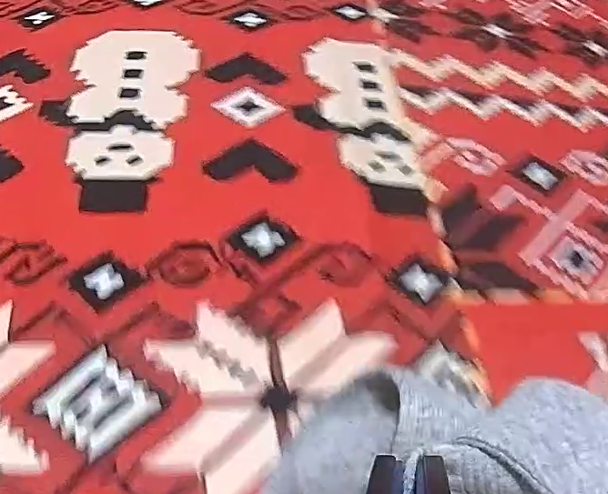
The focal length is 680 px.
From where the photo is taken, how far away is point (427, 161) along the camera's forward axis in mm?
335

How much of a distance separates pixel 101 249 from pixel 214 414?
8.8 cm

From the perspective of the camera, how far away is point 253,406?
0.234 metres

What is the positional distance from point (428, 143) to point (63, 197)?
184mm

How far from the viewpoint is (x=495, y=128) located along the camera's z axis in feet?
1.195

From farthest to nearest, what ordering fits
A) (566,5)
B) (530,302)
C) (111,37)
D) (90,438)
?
(566,5) → (111,37) → (530,302) → (90,438)

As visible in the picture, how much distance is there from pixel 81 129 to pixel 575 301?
249 millimetres

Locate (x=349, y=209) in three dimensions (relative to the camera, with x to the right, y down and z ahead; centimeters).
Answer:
(2.1, -1.7, 30.4)

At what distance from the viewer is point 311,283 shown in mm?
274

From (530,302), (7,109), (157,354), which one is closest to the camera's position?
(157,354)

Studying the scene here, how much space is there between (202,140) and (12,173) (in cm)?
9.3

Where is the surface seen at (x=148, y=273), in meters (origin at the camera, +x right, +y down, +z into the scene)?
(-0.062, 0.010, 0.266)

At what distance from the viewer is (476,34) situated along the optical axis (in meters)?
0.433

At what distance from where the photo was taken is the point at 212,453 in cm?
22.0

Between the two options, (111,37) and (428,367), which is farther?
(111,37)

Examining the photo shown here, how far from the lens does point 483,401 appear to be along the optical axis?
9.73 inches

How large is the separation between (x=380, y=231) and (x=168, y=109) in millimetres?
126

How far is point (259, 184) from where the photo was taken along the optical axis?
0.308m

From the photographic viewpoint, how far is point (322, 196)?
1.010ft

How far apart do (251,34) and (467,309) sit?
21.6cm

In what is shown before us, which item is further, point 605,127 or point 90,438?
point 605,127

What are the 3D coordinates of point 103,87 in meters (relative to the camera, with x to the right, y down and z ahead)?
(-0.107, -0.084, 0.339)
